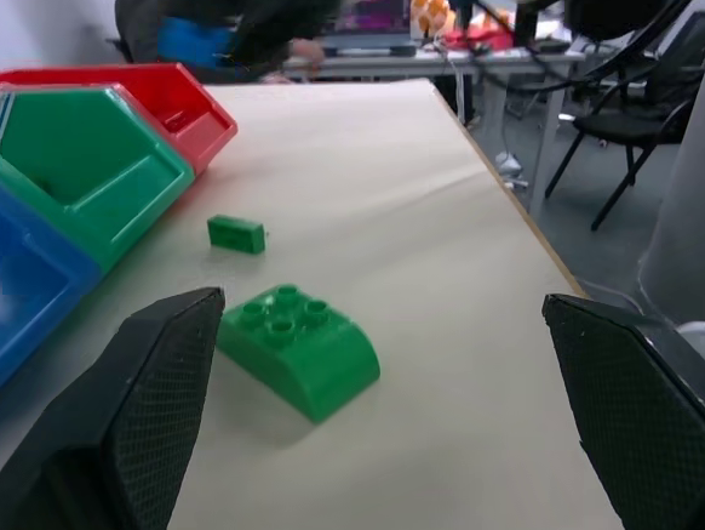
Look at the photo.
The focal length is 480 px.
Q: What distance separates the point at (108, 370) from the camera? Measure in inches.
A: about 2.5 in
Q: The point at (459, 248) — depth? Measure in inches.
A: about 10.2 in
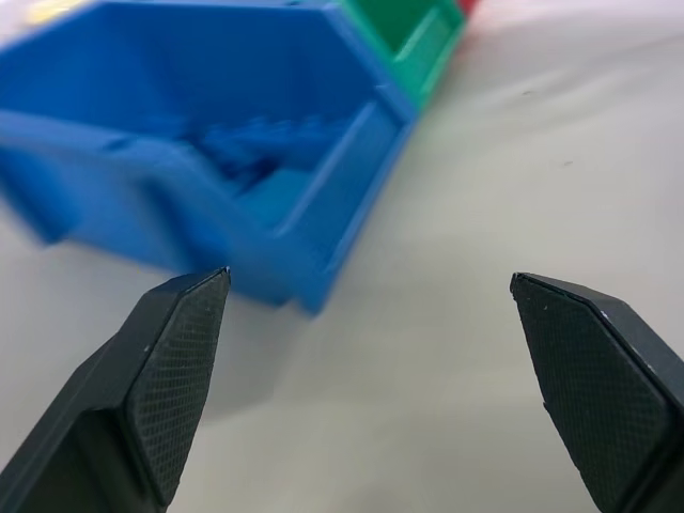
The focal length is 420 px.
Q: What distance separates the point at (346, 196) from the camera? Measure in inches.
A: about 6.8 in
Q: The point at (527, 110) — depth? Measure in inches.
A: about 10.2 in
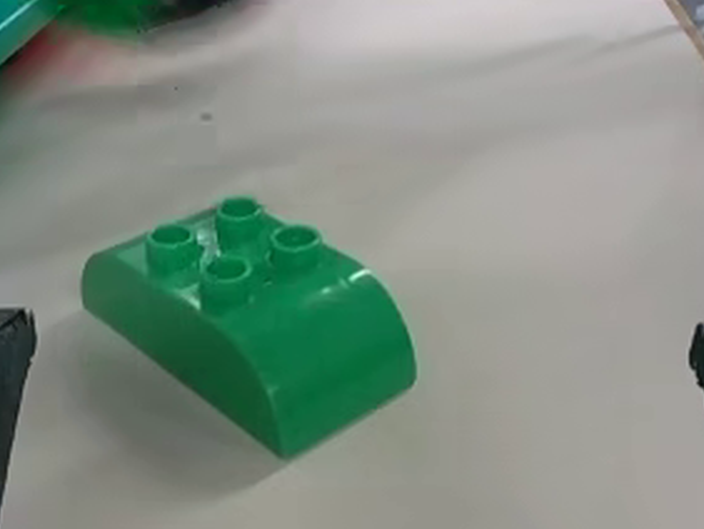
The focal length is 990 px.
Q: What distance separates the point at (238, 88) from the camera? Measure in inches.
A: about 12.0 in
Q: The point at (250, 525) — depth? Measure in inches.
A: about 6.0 in
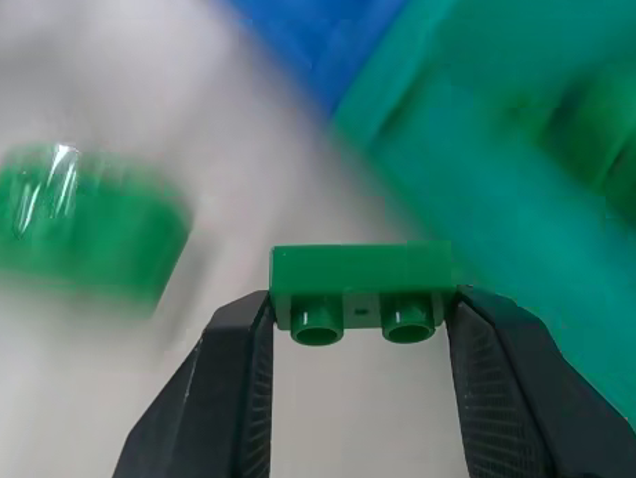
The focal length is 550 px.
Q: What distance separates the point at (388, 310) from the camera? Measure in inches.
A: about 3.8 in
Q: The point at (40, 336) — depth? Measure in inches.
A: about 6.3 in
